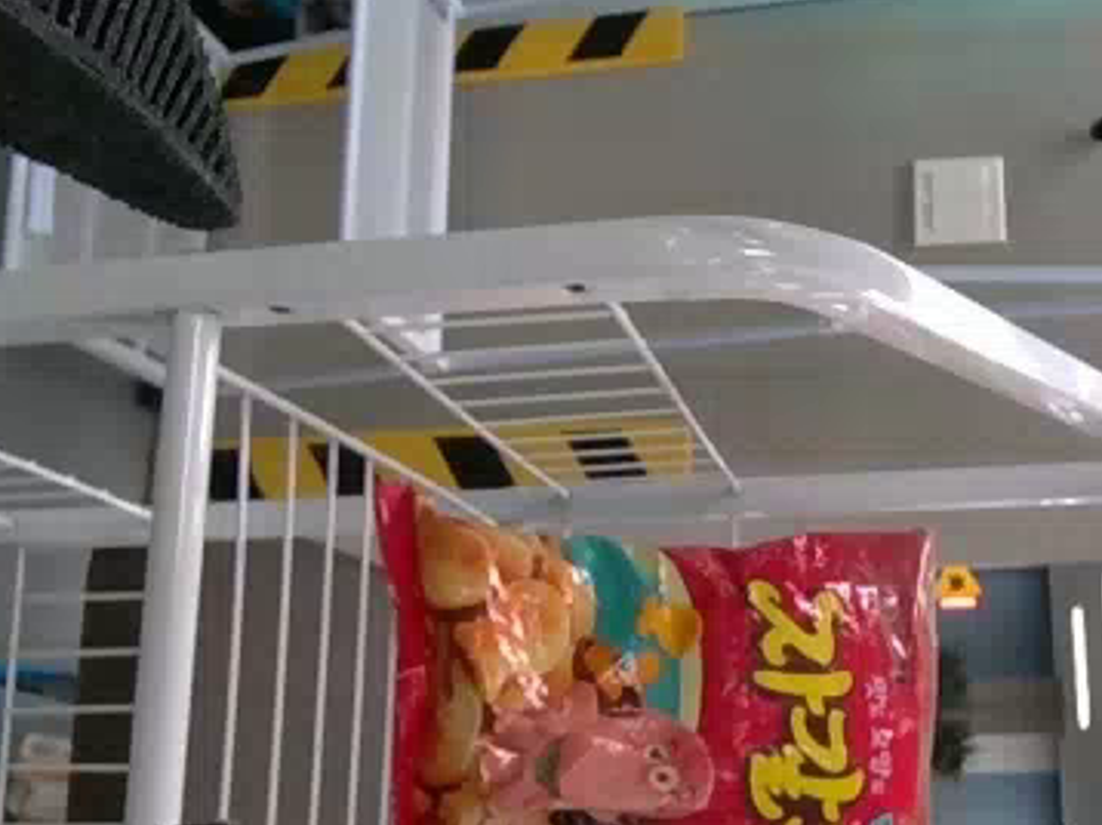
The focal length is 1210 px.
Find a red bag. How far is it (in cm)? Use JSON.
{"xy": [691, 728], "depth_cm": 41.7}
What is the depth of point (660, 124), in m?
1.72
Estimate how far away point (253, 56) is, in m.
1.86
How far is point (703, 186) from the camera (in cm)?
168.3
